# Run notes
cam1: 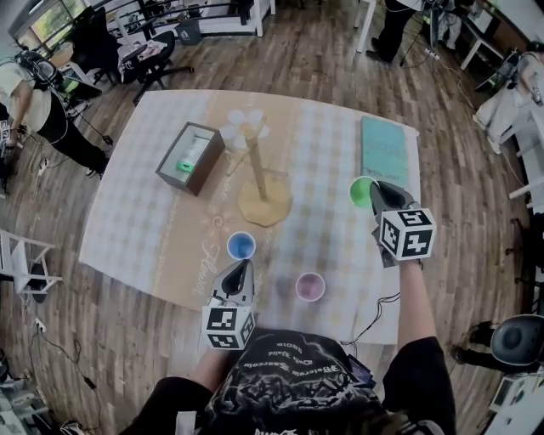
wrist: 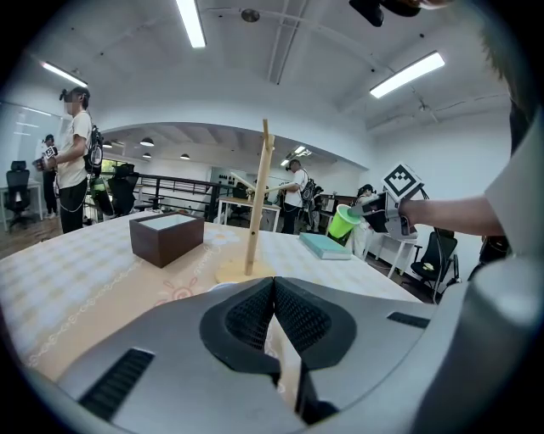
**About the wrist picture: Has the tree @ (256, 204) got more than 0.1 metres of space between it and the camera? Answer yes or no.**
yes

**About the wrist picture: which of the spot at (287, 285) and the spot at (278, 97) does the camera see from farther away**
the spot at (278, 97)

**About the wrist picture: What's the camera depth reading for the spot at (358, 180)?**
3.23 metres

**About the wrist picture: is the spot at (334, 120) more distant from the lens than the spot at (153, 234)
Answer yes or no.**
yes

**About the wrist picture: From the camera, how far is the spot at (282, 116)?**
2.24 metres

